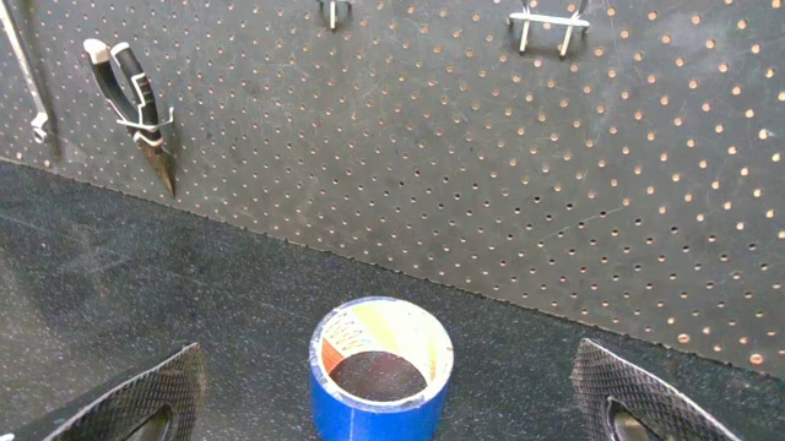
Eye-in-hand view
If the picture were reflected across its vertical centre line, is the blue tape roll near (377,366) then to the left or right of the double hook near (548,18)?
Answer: Right.
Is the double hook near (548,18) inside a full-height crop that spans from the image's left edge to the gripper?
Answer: No.
